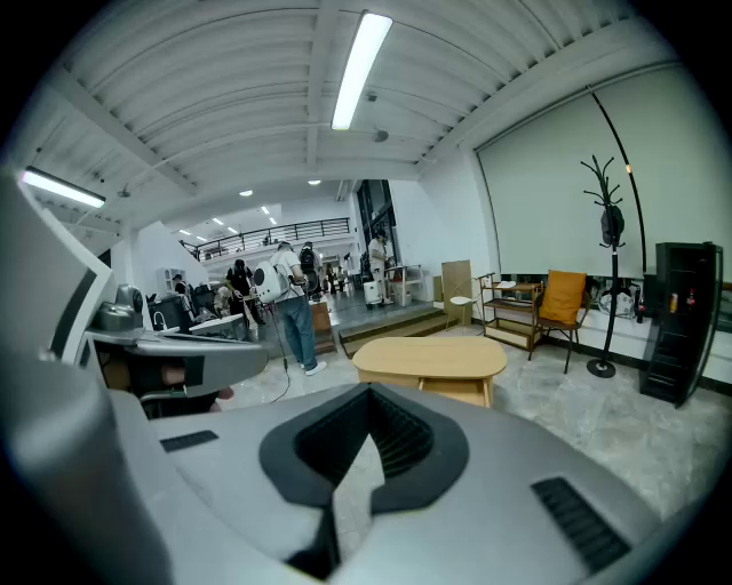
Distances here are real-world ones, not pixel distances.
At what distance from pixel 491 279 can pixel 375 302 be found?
2.141 m

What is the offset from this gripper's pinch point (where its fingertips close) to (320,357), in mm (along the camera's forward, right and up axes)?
(2182, -677, -792)

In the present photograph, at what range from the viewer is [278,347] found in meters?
2.357

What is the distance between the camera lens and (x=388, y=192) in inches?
185.70

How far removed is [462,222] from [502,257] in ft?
2.559

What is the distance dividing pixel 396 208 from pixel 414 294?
7.178 feet

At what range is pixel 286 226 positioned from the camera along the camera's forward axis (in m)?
4.464

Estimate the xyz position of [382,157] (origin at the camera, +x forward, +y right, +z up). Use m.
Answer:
(2.426, 0.210, 2.331)

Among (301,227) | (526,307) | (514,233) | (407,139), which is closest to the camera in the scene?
(526,307)

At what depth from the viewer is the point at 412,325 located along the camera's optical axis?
2.696 metres

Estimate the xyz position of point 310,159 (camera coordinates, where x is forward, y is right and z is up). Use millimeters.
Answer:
(1929, -811, 1875)

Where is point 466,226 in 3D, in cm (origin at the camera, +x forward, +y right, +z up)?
(225.5, 141.2, 102.7)

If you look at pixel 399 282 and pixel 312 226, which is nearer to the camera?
pixel 399 282

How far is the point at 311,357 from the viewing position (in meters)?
1.860

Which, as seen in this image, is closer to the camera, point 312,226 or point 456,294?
point 456,294

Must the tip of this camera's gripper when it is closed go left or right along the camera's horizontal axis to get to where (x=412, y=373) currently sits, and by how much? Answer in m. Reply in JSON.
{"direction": "right", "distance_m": 0.241}

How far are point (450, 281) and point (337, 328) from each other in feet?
6.612

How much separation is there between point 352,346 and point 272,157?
9.380 feet

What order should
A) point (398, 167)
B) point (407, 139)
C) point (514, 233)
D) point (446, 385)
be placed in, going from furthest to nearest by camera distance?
point (398, 167) → point (407, 139) → point (514, 233) → point (446, 385)

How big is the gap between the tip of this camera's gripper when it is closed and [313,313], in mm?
2222

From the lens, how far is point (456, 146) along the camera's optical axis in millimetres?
1911

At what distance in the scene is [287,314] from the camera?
1.829 metres

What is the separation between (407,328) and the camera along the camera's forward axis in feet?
8.440

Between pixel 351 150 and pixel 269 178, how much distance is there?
4.199 ft

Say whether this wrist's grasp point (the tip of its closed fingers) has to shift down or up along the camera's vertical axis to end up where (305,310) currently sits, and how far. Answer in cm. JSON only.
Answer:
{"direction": "down", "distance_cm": 10.0}

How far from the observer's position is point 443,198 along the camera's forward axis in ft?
8.237
